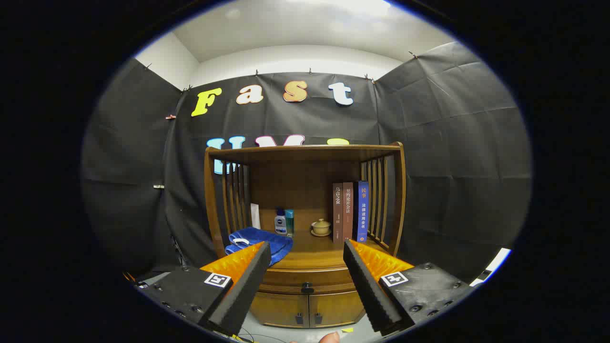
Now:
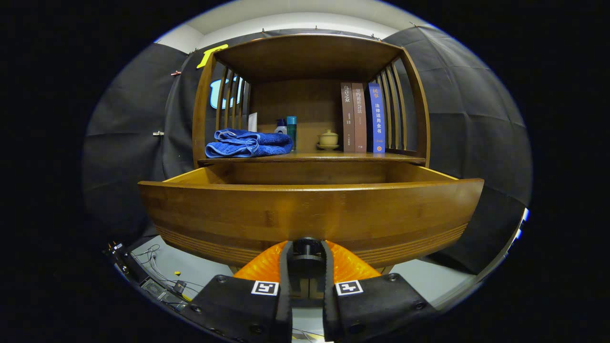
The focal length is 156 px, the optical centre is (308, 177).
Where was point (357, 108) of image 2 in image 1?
[346, 208]
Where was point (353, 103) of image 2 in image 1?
[343, 204]
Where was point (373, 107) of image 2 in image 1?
[360, 206]
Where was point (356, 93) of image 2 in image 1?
[346, 193]
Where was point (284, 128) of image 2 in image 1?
[283, 218]
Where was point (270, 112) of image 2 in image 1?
[269, 196]
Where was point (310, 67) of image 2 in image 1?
[305, 160]
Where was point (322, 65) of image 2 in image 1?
[317, 159]
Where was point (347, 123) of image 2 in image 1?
[337, 222]
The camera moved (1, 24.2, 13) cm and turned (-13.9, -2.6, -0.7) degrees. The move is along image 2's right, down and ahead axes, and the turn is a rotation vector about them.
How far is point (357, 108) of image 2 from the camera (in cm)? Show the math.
Same point in image 1: (346, 208)
Lens distortion: too large to triangulate
Depth by eye ≈ 42.4 cm
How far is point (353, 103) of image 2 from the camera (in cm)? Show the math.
Same point in image 1: (343, 204)
Lens distortion: too large to triangulate
Depth by eye ≈ 42.1 cm
